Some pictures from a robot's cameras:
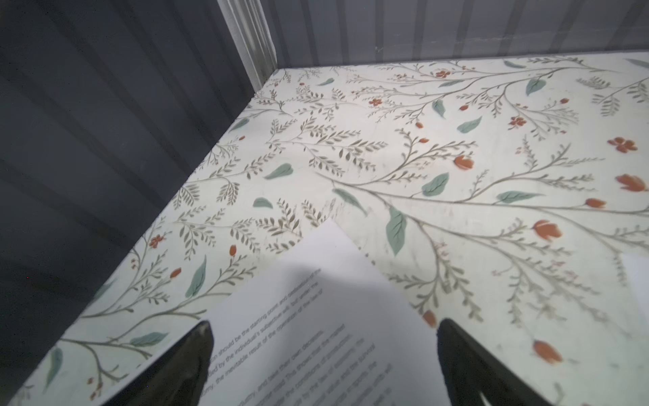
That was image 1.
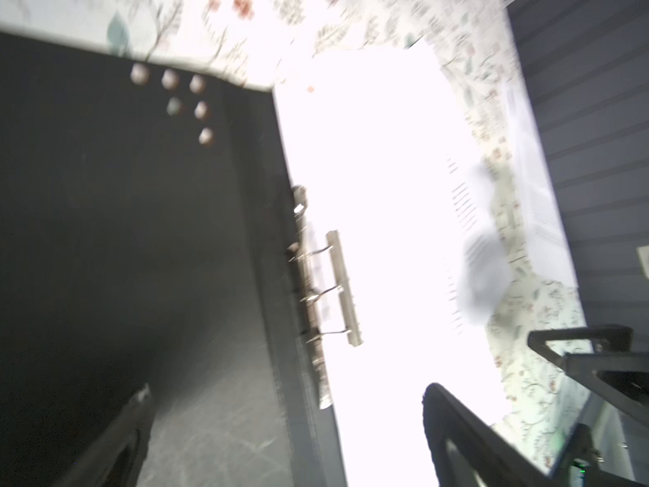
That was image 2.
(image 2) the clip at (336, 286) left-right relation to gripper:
right
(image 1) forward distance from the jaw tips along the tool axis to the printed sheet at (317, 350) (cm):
2.6
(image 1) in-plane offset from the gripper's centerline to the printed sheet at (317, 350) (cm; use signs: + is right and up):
-0.4, -5.2
